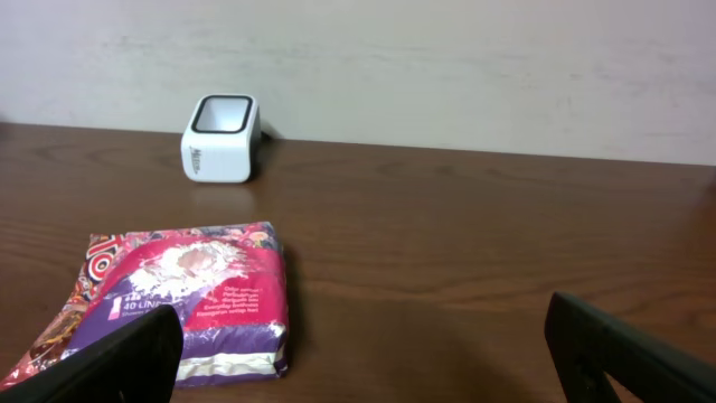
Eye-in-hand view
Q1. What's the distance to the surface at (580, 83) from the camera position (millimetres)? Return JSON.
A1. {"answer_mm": 536}

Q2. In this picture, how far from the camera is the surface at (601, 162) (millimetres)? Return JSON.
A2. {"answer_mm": 581}

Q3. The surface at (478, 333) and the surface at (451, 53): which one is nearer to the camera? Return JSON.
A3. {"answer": "surface at (478, 333)"}

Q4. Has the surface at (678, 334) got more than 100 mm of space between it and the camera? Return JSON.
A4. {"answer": true}

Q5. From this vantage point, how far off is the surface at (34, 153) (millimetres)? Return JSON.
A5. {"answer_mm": 541}

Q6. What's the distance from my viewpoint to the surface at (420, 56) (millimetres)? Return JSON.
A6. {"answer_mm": 537}

